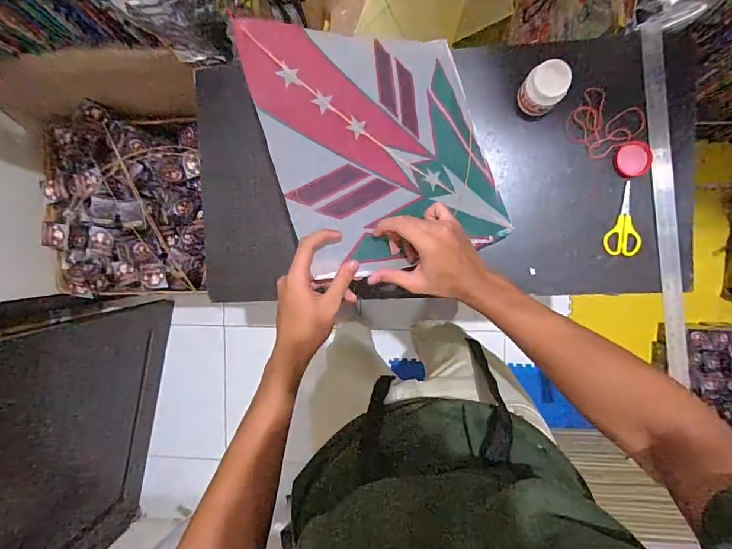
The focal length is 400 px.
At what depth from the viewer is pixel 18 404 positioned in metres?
1.132

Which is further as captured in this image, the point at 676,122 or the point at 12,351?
the point at 12,351

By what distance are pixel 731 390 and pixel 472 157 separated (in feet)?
3.700

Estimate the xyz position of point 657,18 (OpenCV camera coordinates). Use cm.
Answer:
(44.6, -39.2, 59.1)

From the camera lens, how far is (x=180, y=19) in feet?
2.028

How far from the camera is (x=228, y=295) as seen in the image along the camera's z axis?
741 mm

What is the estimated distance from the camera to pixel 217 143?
2.316ft

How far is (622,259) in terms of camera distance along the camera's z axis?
62.0cm

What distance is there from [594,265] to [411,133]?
357 millimetres

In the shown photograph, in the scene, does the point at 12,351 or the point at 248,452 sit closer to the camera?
the point at 248,452

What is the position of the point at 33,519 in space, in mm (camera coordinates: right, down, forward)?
(-925, 680, 1173)

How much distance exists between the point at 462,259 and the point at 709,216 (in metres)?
1.344

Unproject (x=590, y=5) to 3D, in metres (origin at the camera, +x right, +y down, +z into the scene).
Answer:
(0.400, -0.479, 0.692)

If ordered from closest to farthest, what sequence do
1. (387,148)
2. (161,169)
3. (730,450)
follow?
1. (730,450)
2. (387,148)
3. (161,169)

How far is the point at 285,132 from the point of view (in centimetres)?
49.3

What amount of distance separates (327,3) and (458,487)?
58.94 inches

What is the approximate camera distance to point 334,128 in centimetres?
53.2

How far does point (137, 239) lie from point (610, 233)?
1004 mm

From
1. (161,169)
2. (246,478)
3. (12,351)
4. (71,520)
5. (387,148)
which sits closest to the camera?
(246,478)

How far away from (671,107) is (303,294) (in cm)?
62.5

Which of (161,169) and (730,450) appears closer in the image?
(730,450)

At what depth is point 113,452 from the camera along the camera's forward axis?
4.573 ft

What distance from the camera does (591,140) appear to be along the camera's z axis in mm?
614
